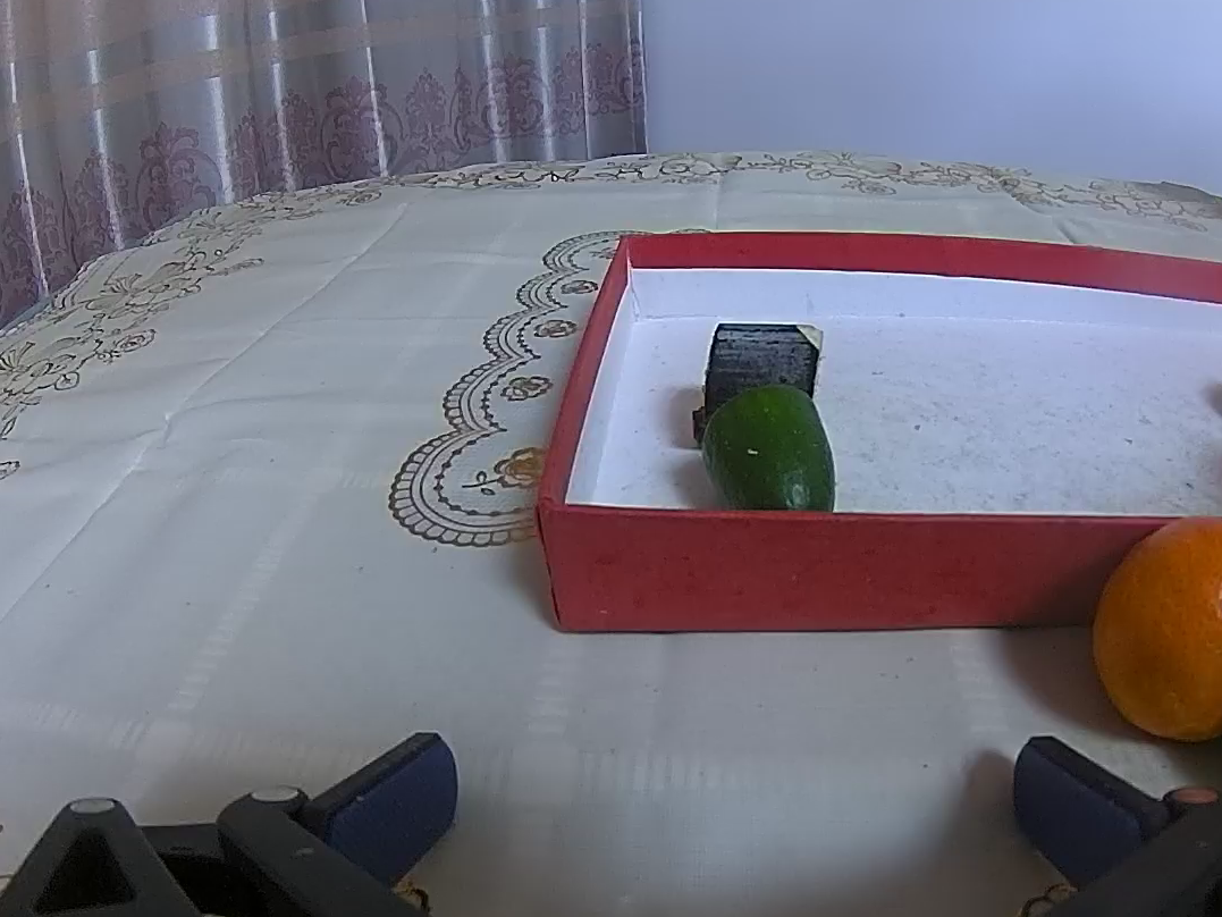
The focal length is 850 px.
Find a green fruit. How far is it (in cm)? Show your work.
Position in the image: (763, 437)
Opposite edges: (701, 448), (829, 448)
Span in the image = 829 − 701 = 128 px
True span ≈ 3.1 cm
Distance = focal length × true span / span in the image = 850 × 3.1 / 128 = 20.6 cm
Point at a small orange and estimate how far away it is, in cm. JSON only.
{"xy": [1198, 612], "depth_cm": 13.8}
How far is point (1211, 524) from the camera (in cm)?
15.0
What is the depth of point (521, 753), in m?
0.156
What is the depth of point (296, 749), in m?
0.153
